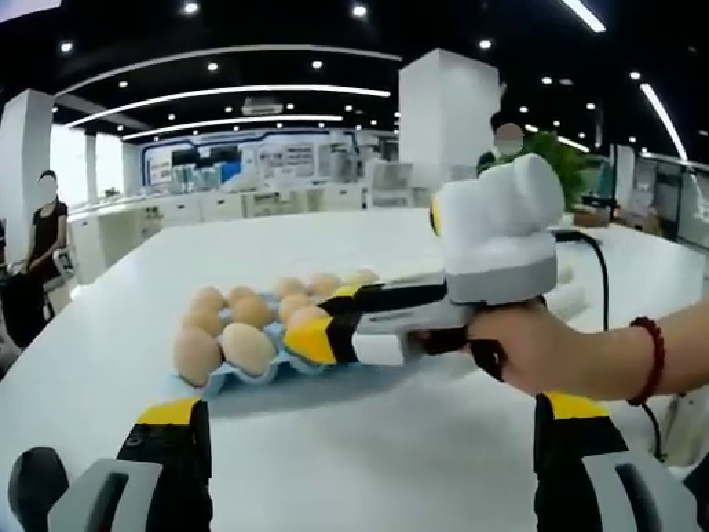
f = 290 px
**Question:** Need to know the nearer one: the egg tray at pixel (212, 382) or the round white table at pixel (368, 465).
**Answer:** The round white table is closest.

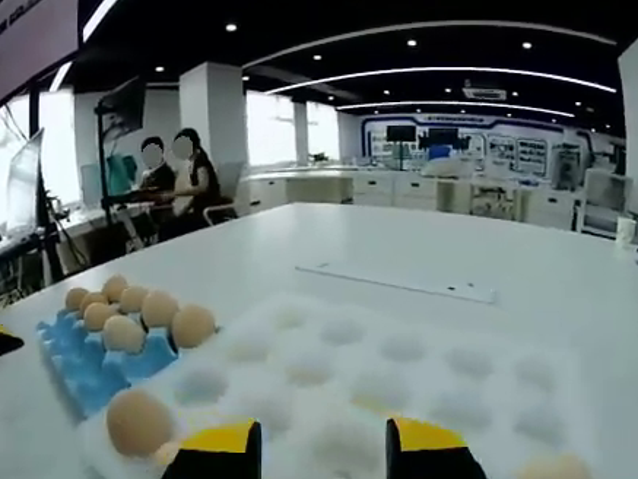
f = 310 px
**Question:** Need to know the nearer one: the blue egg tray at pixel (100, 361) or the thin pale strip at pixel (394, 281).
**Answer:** The blue egg tray is closest.

